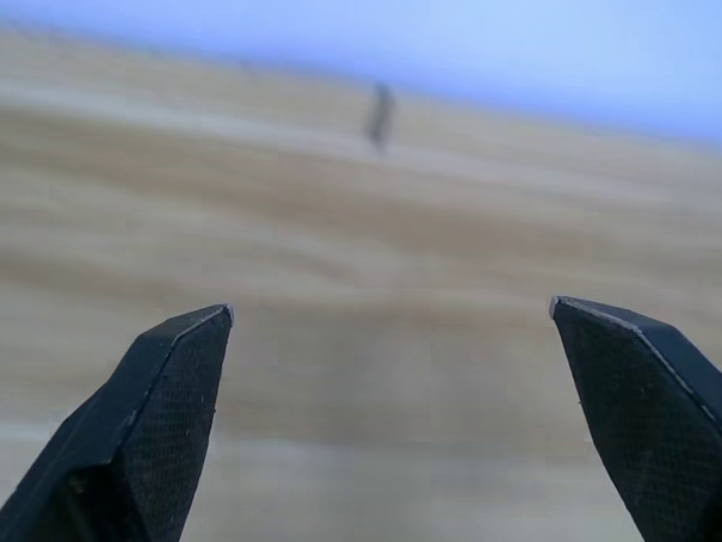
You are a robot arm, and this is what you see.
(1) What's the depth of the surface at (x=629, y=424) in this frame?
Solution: Roughly 7.6 cm
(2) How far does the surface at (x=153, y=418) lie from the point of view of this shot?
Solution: Roughly 6.5 cm
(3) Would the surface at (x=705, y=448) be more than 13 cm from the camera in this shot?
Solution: No
